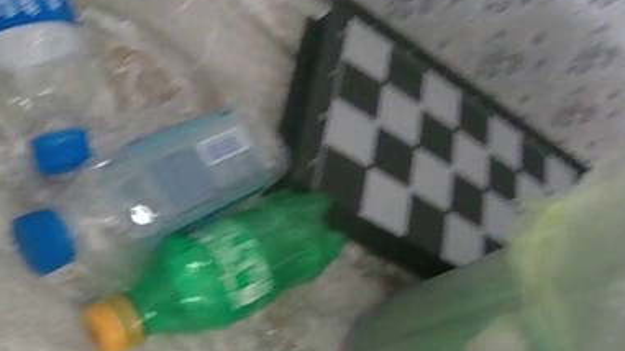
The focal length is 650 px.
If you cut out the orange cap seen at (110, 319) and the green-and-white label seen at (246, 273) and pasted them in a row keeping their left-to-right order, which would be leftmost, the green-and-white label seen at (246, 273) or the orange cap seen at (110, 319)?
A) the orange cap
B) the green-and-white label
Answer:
A
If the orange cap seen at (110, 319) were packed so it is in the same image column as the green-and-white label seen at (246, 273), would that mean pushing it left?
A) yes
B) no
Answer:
B
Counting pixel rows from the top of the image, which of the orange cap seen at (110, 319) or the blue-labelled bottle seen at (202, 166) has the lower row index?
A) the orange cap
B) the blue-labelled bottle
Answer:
B
